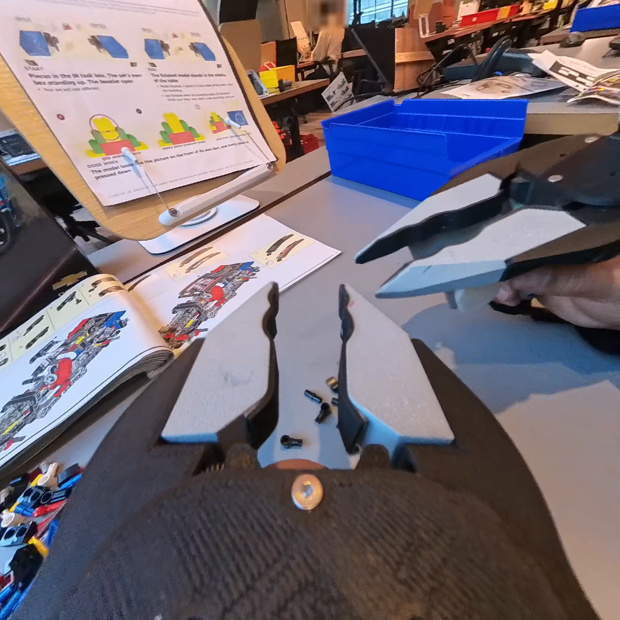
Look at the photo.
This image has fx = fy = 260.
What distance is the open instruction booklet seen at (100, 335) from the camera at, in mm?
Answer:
267 mm
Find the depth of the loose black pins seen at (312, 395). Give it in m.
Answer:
0.214 m
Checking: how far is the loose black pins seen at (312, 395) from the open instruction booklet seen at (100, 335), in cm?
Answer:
22.8 cm
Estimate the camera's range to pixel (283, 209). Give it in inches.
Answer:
19.5 in
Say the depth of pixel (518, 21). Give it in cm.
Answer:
401.9 cm
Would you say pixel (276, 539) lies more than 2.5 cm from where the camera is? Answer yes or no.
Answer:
yes
